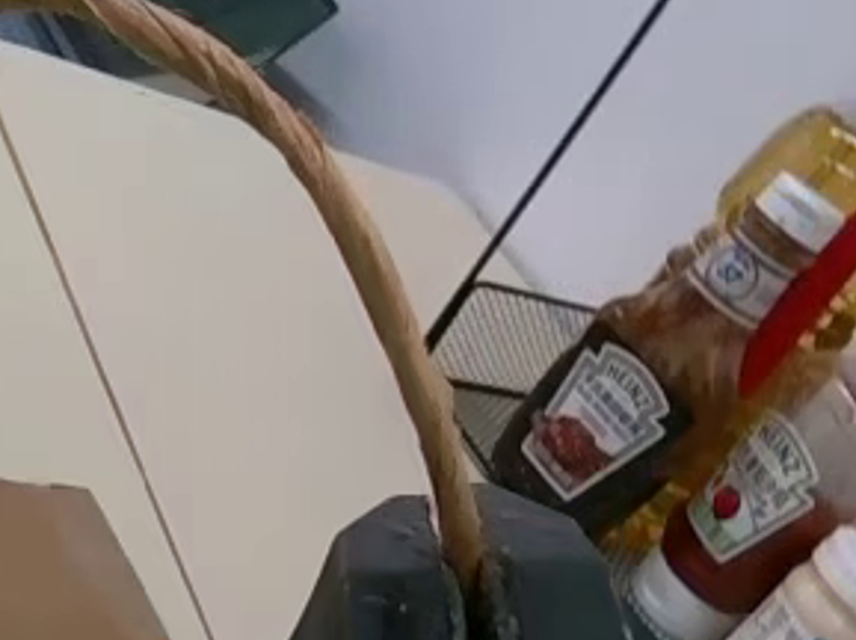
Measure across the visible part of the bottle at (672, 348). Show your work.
Actual span ≈ 7.0 cm
Endpoints: (615, 299), (736, 403)
Span in pixels = √((736 − 615)² + (403 − 299)²) = 160 px
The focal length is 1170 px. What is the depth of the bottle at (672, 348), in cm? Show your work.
Depth = focal length × actual span / span in pixels = 1170 × 7.0 / 160 = 51.2 cm
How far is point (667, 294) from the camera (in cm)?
50.7
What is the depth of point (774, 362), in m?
0.508
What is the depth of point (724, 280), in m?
0.488
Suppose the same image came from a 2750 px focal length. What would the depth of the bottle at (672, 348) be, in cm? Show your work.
Depth = focal length × actual span / span in pixels = 2750 × 7.0 / 160 = 120.3 cm
